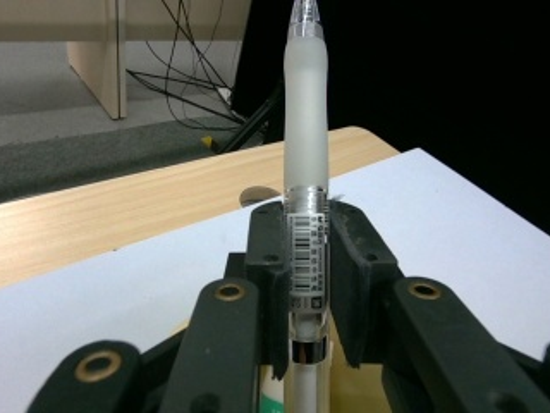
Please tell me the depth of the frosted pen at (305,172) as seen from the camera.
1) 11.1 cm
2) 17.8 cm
1) 11.1 cm
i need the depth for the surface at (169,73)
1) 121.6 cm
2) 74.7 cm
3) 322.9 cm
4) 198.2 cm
4) 198.2 cm
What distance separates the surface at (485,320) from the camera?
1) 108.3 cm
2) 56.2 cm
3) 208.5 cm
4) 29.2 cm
4) 29.2 cm
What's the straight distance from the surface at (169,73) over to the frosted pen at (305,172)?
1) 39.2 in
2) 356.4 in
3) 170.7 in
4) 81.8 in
4) 81.8 in
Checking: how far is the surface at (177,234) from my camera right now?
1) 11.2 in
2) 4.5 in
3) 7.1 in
1) 11.2 in
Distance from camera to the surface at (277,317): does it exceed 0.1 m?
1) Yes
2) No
2) No
